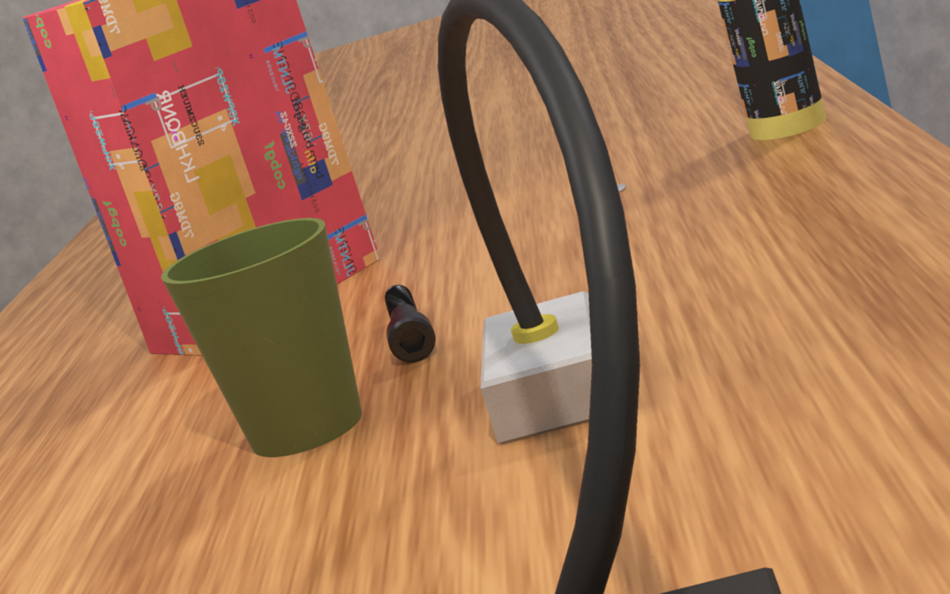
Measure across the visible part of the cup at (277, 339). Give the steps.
Real span ≈ 6.6 cm
Opposite edges: (207, 363), (343, 318)
Span in the image = sqrt((343 - 207)^2 + (363 - 318)^2) = 143 px
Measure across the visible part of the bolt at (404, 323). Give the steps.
Real span ≈ 2.1 cm
Opposite edges: (386, 328), (427, 318)
Span in the image = sqrt((427 - 386)^2 + (328 - 318)^2) = 42 px
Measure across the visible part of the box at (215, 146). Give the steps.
Real span ≈ 16.3 cm
Opposite edges: (90, 194), (329, 103)
Span in the image = sqrt((329 - 90)^2 + (194 - 103)^2) = 256 px
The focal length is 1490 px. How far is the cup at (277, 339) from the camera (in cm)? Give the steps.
Distance from the camera = focal length * real span / span in the image = 1490 * 6.6 / 143 = 68.8 cm
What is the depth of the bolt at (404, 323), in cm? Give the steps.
Distance from the camera = focal length * real span / span in the image = 1490 * 2.1 / 42 = 74.5 cm
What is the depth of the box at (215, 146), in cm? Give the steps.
Distance from the camera = focal length * real span / span in the image = 1490 * 16.3 / 256 = 94.9 cm
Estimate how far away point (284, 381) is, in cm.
68.7
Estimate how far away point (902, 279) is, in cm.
68.8
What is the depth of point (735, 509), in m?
0.527
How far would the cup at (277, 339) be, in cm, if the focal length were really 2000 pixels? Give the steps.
Distance from the camera = focal length * real span / span in the image = 2000 * 6.6 / 143 = 92.3 cm
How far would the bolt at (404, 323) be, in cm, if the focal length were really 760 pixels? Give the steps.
Distance from the camera = focal length * real span / span in the image = 760 * 2.1 / 42 = 38.0 cm
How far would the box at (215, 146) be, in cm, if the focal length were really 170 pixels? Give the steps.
Distance from the camera = focal length * real span / span in the image = 170 * 16.3 / 256 = 10.8 cm
